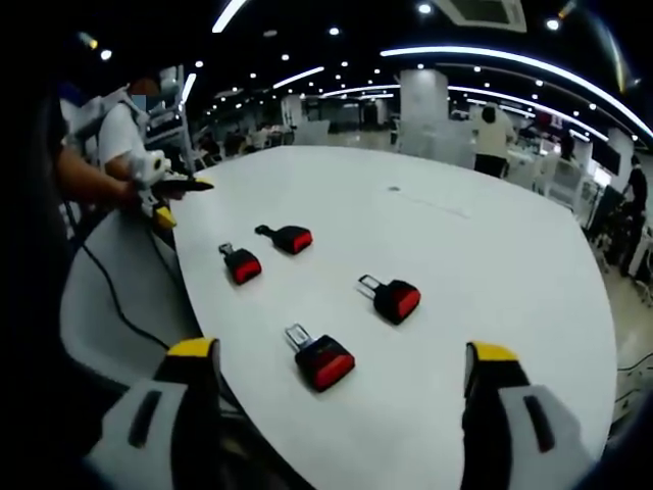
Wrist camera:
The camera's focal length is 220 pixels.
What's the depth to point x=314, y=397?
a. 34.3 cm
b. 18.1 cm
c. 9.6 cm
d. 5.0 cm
b
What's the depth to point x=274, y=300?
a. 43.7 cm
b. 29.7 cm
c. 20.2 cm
b
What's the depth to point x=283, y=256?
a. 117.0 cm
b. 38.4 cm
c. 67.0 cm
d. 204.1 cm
b
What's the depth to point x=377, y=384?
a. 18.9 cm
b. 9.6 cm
a
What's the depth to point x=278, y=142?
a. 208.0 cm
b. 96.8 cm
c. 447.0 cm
c
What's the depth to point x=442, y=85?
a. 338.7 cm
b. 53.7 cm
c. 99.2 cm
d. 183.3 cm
a
